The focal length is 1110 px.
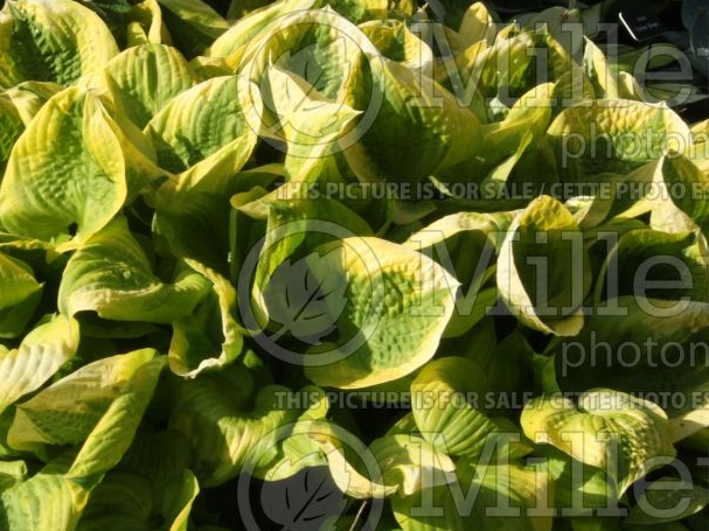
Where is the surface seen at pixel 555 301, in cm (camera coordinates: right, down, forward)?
(25, 5, 140)

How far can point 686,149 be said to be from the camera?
5.27ft

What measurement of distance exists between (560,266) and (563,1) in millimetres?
1755

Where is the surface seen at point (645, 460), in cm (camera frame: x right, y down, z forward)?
(32, 22, 124)

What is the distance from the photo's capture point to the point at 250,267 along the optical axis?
4.49ft

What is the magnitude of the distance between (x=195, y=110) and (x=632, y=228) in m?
0.59

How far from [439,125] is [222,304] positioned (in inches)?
15.5

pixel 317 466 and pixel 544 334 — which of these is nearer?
pixel 317 466

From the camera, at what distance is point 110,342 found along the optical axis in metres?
1.36

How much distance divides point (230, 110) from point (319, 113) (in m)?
0.15

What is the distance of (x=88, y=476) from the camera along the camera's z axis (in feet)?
3.93

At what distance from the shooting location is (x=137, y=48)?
156cm

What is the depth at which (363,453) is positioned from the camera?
4.21ft

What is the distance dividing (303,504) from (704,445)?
513 millimetres

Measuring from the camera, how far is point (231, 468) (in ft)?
4.12

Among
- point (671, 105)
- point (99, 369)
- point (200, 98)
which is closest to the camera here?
point (99, 369)

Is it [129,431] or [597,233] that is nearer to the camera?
[129,431]

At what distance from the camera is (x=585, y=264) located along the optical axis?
1415mm

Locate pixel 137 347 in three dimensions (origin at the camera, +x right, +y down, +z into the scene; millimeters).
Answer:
(-277, 104, 1405)

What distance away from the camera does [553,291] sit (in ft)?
4.61

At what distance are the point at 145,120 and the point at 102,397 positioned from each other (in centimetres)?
50

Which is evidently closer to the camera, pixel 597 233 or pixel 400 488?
pixel 400 488

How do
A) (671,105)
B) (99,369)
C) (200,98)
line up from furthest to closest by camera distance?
(671,105), (200,98), (99,369)
